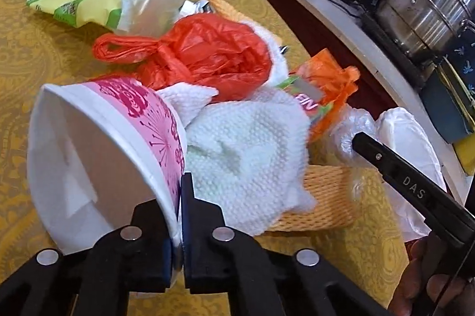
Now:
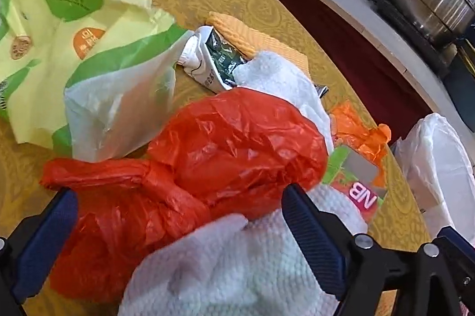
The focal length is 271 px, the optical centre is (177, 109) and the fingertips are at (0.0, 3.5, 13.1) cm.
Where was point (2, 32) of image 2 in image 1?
out of view
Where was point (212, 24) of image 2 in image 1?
out of view
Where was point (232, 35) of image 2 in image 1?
[221, 10]
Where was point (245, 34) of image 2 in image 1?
[232, 14]
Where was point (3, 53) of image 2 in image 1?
out of view
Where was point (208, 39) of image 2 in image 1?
[204, 6]
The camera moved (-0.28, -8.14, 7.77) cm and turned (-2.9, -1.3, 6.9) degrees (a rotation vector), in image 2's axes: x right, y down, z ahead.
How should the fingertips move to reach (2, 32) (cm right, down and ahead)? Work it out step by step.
Same point in image 1: out of view, so can't triangulate
Depth by eye: about 14.1 cm
Right of the camera: about -11.2 cm
Down from the camera: about -4.9 cm
From the fingertips = (right, down, depth) - fingertips = (-11.2, -4.9, 14.1) - (0.0, 3.5, 13.1) = (-11.2, -8.4, 1.0) cm
Would closing now pinch that exact spot? no
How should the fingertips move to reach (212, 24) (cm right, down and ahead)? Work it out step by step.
Same point in image 1: out of view, so can't triangulate
Depth by eye: about 24.3 cm
Right of the camera: about 3.3 cm
Down from the camera: about -7.9 cm
From the fingertips = (right, down, depth) - fingertips = (3.3, -7.9, 24.3) - (0.0, 3.5, 13.1) = (3.3, -11.4, 11.2) cm
Would closing now pinch that exact spot? no
